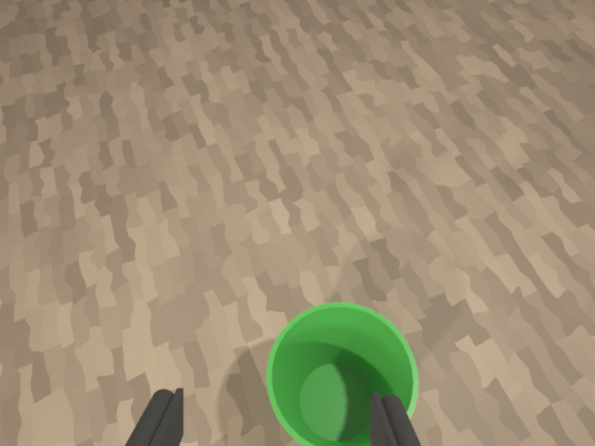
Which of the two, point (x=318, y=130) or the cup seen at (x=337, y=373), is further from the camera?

Point (x=318, y=130).

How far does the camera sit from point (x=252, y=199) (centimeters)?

42.8 cm.

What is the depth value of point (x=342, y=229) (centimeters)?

40.7 cm.

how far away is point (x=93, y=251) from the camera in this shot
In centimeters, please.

40.5 cm.

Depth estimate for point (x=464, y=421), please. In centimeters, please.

32.0 cm.

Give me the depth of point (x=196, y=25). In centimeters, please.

57.4 cm.

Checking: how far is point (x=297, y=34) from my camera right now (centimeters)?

55.7 cm.

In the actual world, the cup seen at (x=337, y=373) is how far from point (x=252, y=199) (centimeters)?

18.2 cm.

